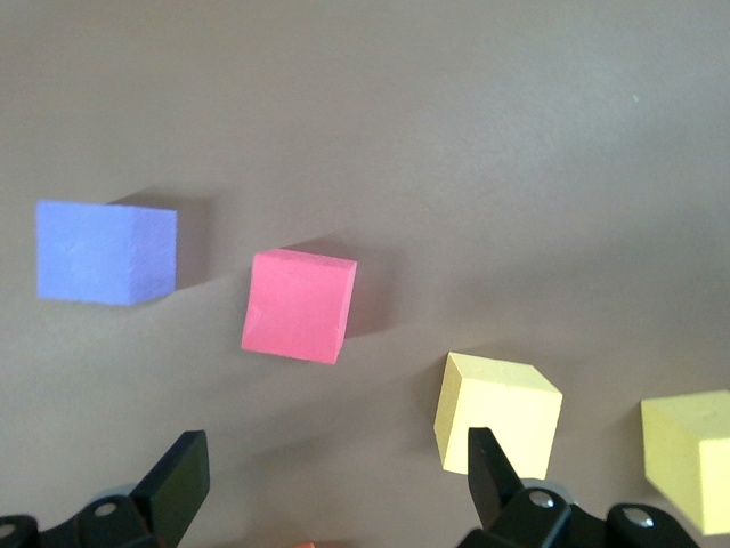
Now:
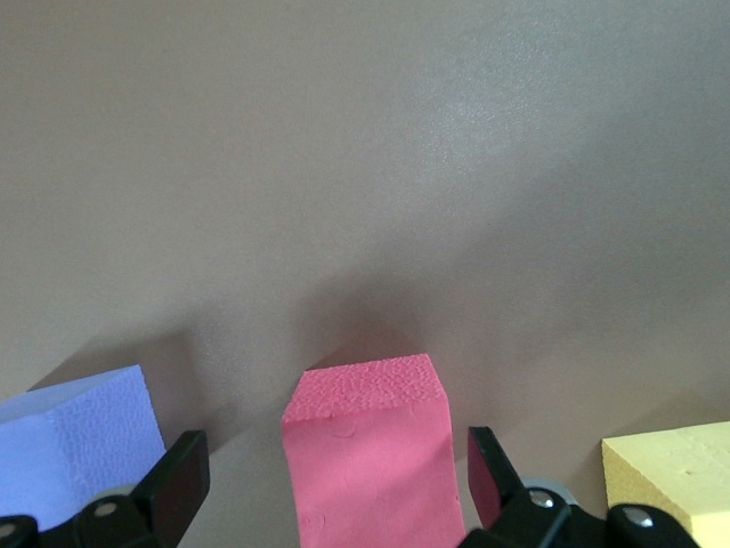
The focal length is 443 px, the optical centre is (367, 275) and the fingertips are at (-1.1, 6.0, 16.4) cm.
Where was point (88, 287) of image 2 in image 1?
[160, 151]
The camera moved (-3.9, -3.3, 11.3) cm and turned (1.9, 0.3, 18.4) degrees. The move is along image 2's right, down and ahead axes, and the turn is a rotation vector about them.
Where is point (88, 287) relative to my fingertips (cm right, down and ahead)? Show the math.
Same point in image 1: (160, 151)
Lens distortion: small
With the camera's turn undone = (160, 151) rotated by (-1.9, -0.3, -18.4) degrees = (132, 238)
Shift in y = 238 - 287 = -49 px
Pixels from centre = 238 - 275 = -37 px
Depth = (focal length * move down - pixels from centre * move ahead) / shift = (443 * (-3.3) - (-37) * 11.3) / (-49) = (-1461.9 - (-418.1)) / (-49) = -1043.8 / (-49) = 21.3 cm
Right of the camera: about -13.6 cm
Down from the camera: about 0.5 cm
Offset = (right, down, depth) - fingertips = (-13.6, 0.5, 21.3) - (-1.1, 6.0, 16.4) = (-12.5, -5.5, 4.9) cm
Between the fingers? no
